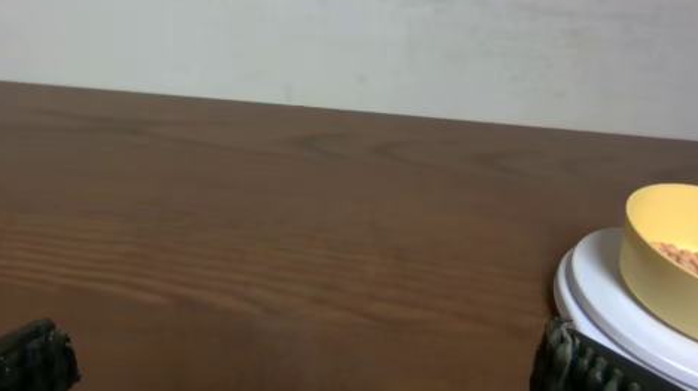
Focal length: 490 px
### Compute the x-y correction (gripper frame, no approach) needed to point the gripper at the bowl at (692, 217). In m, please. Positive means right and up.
(0.261, -0.092)

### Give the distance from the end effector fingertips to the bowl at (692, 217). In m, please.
0.348

